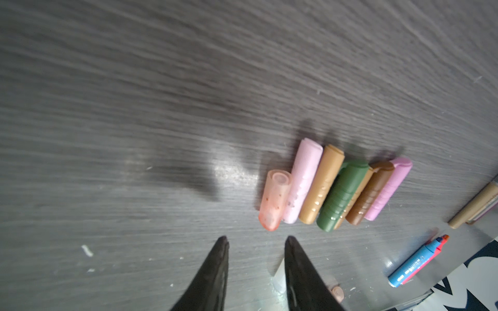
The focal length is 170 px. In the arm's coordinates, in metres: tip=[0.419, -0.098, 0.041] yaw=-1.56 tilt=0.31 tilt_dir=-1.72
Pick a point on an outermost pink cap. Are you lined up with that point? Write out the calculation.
Outermost pink cap: pixel (402, 163)
Where the gripper would land: (240, 208)
Error right in the picture ≈ 0.124 m
Error up in the picture ≈ 0.016 m
Picture right, in the arm's axes = (cos(yaw), sin(yaw)) = (cos(-1.56), sin(-1.56)) = (0.011, -1.000)
Picture up, in the arm's axes = (-sin(yaw), cos(yaw)) = (1.000, 0.011)
Move = error right · picture right + error up · picture up = 0.124 · (0.011, -1.000) + 0.016 · (1.000, 0.011) = (0.017, -0.124) m
Target = tip + move = (0.419, -0.098) + (0.017, -0.124) = (0.436, -0.222) m
Distance to move = √(0.017² + (-0.124)²) = 0.125 m
Lined up (within 0.02 m)? 0.125 ≥ 0.02, so no
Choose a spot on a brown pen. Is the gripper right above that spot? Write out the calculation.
Brown pen: pixel (384, 167)
Where the gripper would land: (240, 208)
Error right in the picture ≈ 0.107 m
Error up in the picture ≈ 0.016 m
Picture right, in the arm's axes = (cos(yaw), sin(yaw)) = (cos(-1.56), sin(-1.56)) = (0.011, -1.000)
Picture up, in the arm's axes = (-sin(yaw), cos(yaw)) = (1.000, 0.011)
Move = error right · picture right + error up · picture up = 0.107 · (0.011, -1.000) + 0.016 · (1.000, 0.011) = (0.017, -0.107) m
Target = tip + move = (0.419, -0.098) + (0.017, -0.107) = (0.436, -0.205) m
Distance to move = √(0.017² + (-0.107)²) = 0.108 m
Lined up (within 0.02 m)? 0.108 ≥ 0.02, so no
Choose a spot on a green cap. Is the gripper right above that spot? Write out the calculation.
Green cap: pixel (350, 178)
Where the gripper would land: (240, 208)
Error right in the picture ≈ 0.071 m
Error up in the picture ≈ 0.018 m
Picture right, in the arm's axes = (cos(yaw), sin(yaw)) = (cos(-1.56), sin(-1.56)) = (0.011, -1.000)
Picture up, in the arm's axes = (-sin(yaw), cos(yaw)) = (1.000, 0.011)
Move = error right · picture right + error up · picture up = 0.071 · (0.011, -1.000) + 0.018 · (1.000, 0.011) = (0.019, -0.071) m
Target = tip + move = (0.419, -0.098) + (0.019, -0.071) = (0.438, -0.169) m
Distance to move = √(0.019² + (-0.071)²) = 0.073 m
Lined up (within 0.02 m)? 0.073 ≥ 0.02, so no
